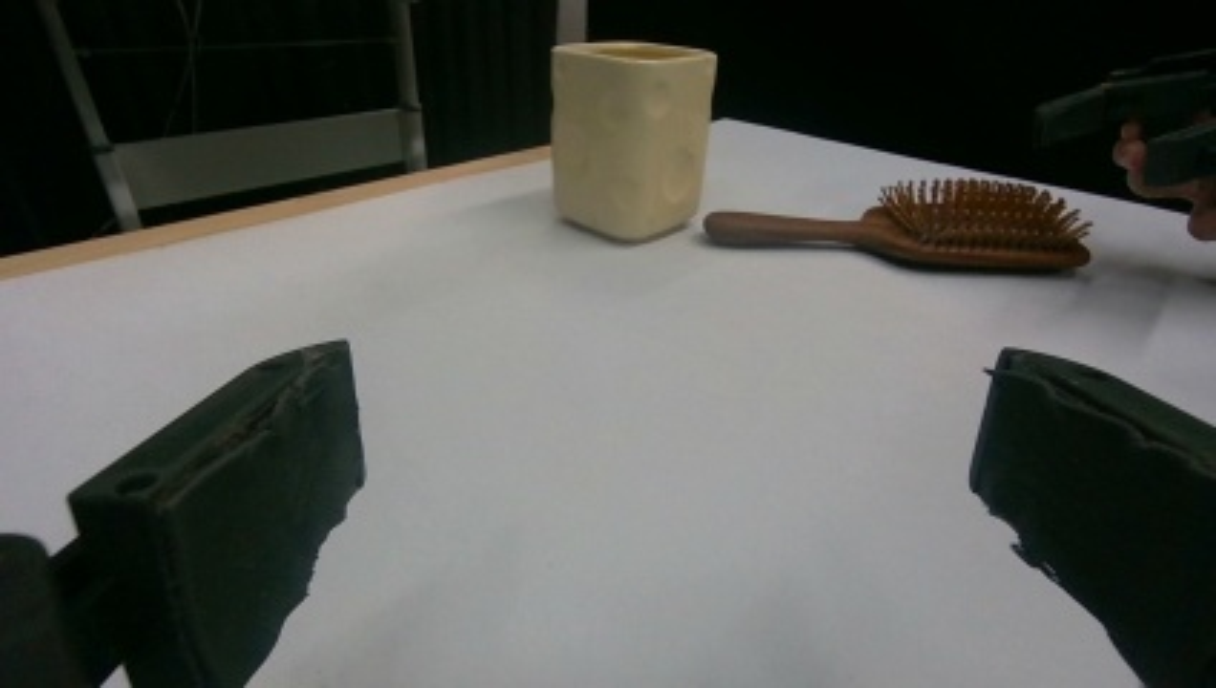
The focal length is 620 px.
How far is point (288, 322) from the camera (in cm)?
30.1
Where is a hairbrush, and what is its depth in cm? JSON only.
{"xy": [947, 222], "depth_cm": 38.5}
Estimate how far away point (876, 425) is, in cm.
25.1
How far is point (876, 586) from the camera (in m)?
0.185
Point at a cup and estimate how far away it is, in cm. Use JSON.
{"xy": [632, 87], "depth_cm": 34.6}
